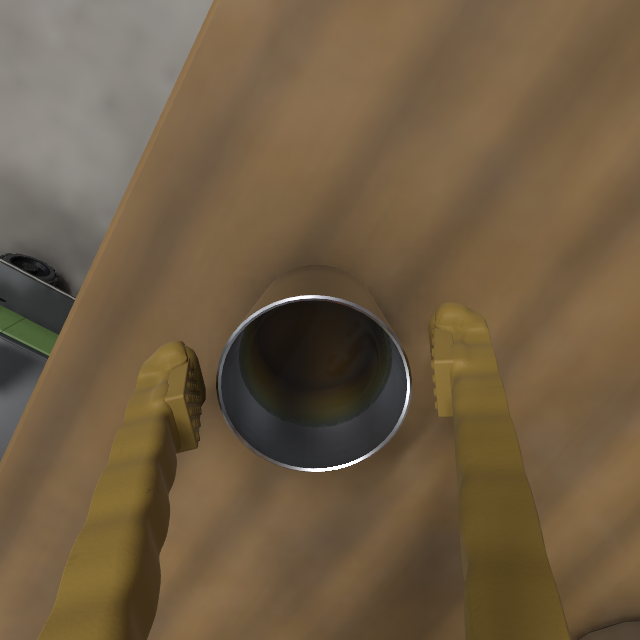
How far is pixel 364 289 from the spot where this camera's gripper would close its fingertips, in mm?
33

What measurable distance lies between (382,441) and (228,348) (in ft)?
0.187

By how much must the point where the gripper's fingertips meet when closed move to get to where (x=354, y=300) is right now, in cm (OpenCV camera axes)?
(1.2, -1.8, -2.8)

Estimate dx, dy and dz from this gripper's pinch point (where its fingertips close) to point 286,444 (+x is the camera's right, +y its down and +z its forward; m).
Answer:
(-0.010, 0.030, -0.006)

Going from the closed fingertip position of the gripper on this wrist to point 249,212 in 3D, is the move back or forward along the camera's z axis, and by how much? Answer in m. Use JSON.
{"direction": "forward", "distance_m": 0.019}

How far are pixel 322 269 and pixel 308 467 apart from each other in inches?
2.88

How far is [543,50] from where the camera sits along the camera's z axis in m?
0.173

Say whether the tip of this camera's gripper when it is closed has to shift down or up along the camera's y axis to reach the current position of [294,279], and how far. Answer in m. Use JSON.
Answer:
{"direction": "up", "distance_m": 0.027}

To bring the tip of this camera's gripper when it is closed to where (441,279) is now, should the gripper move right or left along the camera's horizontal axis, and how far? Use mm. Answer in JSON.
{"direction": "right", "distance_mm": 52}

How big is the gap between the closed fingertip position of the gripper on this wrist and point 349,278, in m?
0.033

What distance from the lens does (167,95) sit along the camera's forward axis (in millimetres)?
1004

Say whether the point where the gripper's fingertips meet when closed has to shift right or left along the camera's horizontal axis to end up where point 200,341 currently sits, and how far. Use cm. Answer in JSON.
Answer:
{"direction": "left", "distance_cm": 4.9}

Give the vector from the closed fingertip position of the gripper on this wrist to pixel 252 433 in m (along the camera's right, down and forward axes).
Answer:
(-0.020, 0.025, -0.012)

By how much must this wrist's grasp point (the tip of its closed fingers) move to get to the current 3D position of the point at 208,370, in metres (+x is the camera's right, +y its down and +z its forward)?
(-0.047, 0.009, 0.041)

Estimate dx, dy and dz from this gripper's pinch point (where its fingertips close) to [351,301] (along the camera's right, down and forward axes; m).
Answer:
(0.011, -0.018, -0.031)

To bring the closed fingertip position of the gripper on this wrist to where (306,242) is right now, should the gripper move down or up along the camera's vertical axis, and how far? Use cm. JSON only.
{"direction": "up", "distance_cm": 4.4}

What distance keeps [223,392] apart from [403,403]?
0.056 m

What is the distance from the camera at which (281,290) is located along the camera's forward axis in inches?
6.18

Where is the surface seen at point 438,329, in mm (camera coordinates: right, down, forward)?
(37, 3, 154)

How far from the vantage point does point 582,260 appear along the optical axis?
7.74 inches
